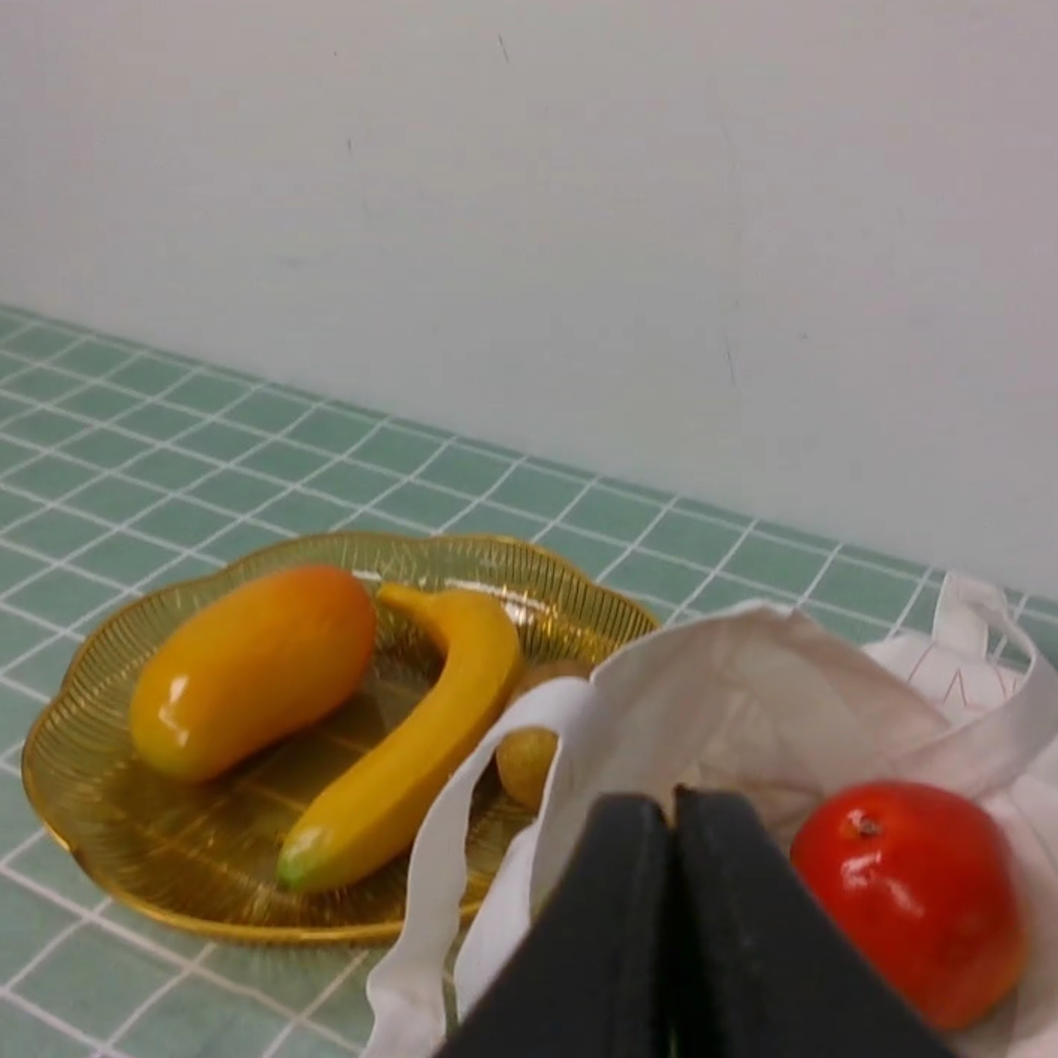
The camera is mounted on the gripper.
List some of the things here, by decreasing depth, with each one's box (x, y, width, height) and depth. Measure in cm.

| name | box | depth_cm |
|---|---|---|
| orange mango | [130, 565, 246, 217] | 54.2 |
| amber glass bowl | [22, 532, 634, 412] | 51.5 |
| brown round fruit | [495, 659, 97, 153] | 51.2 |
| yellow banana | [277, 583, 249, 310] | 49.6 |
| red tomato | [790, 782, 237, 249] | 40.7 |

